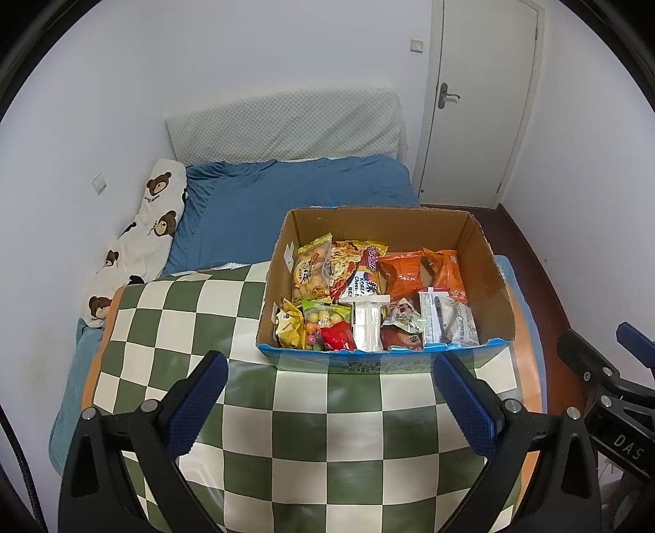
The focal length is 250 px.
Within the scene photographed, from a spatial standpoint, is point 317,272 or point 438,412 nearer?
point 438,412

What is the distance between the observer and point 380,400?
322mm

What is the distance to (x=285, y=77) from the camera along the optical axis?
1106 millimetres

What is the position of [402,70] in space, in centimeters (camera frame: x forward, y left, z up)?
(107.3, -43.7, 123.1)

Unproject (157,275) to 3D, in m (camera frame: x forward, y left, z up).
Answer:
(0.916, 0.748, 0.010)

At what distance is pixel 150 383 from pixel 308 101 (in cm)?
151.0

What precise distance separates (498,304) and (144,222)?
1394mm

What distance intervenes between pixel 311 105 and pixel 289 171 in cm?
43.5

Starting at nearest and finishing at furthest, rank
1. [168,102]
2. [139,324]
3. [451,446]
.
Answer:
[451,446] < [139,324] < [168,102]

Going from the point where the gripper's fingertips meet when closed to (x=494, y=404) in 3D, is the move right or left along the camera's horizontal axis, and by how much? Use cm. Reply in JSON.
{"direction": "right", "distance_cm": 5.7}

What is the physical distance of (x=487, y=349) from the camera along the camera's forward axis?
0.264 meters

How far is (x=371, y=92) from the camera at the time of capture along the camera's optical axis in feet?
3.826

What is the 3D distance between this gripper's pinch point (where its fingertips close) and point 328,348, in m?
0.198

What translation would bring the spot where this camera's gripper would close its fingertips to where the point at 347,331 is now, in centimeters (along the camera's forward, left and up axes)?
(21.3, -2.7, -4.0)

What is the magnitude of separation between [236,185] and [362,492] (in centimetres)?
142.9

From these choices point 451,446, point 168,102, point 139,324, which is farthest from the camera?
point 168,102

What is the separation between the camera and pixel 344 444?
291 mm

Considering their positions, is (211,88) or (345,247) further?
(211,88)

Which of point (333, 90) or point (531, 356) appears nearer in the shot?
point (531, 356)

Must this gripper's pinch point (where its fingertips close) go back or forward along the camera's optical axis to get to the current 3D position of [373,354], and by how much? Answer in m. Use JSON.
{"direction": "forward", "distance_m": 0.137}

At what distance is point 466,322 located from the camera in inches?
13.20

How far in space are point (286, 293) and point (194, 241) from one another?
33.82 inches

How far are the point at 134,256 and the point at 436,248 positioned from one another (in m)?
1.165

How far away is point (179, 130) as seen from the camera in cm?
121.6

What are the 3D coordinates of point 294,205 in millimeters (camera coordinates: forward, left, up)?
(1155, 162, 341)

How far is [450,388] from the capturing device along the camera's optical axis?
0.290ft

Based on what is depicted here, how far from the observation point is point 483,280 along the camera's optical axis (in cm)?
35.5
